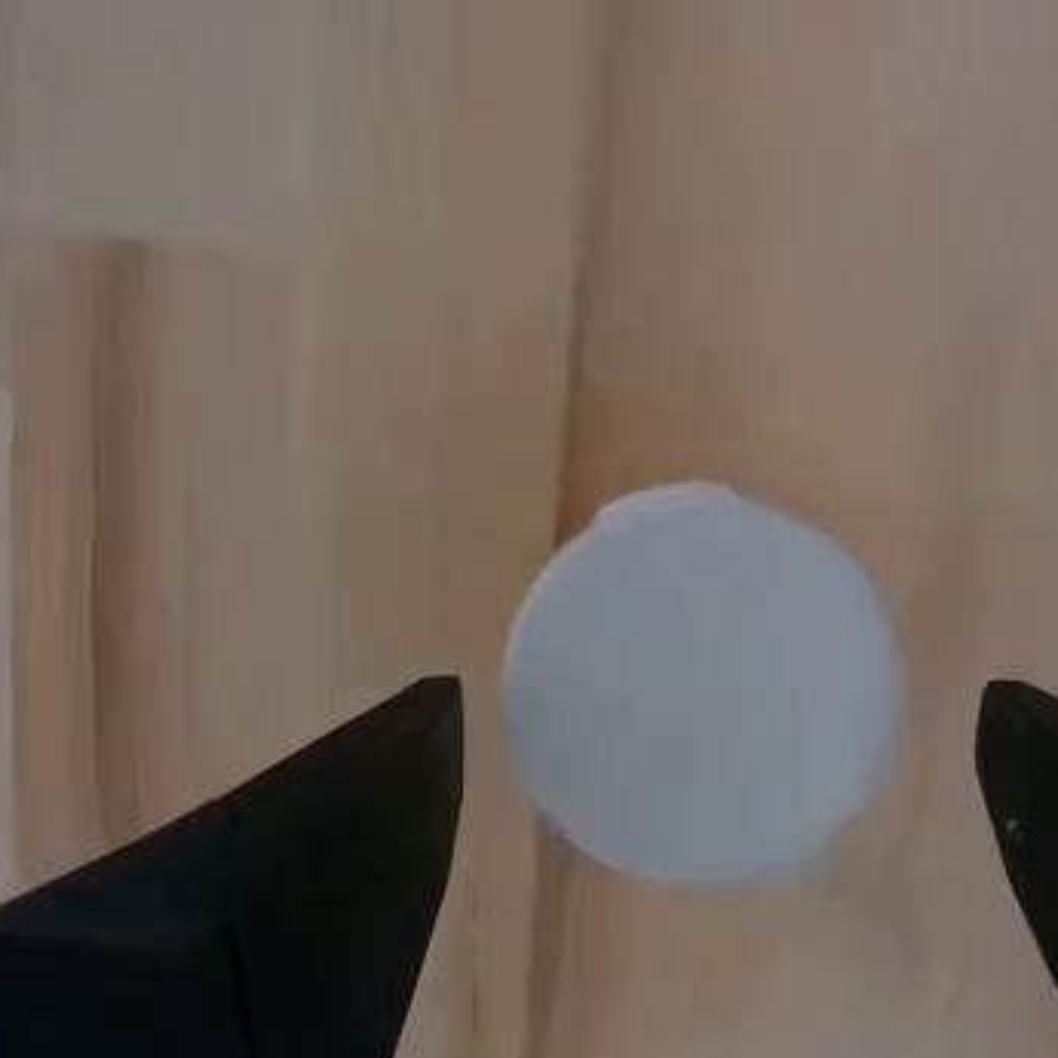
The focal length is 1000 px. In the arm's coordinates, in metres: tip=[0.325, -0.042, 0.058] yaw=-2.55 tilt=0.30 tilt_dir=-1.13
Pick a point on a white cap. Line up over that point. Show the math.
White cap: pixel (700, 694)
Where the gripper would land: (741, 735)
Gap right in the image ≈ -0.004 m
Gap up in the image ≈ 0.004 m
Image right, in the arm's axes = (cos(yaw), sin(yaw)) = (cos(-2.55), sin(-2.55)) = (-0.830, -0.558)
Image up, in the arm's axes = (-sin(yaw), cos(yaw)) = (0.558, -0.830)
Move = gap right · image right + gap up · image up = -0.004 · (-0.830, -0.558) + 0.004 · (0.558, -0.830) = (0.006, -0.001) m
Target = tip + move = (0.325, -0.042) + (0.006, -0.001) = (0.331, -0.043) m
Length of the move = √(0.006² + (-0.001)²) = 0.006 m
Lined up before the move (within 0.02 m)? 0.006 < 0.02, so yes
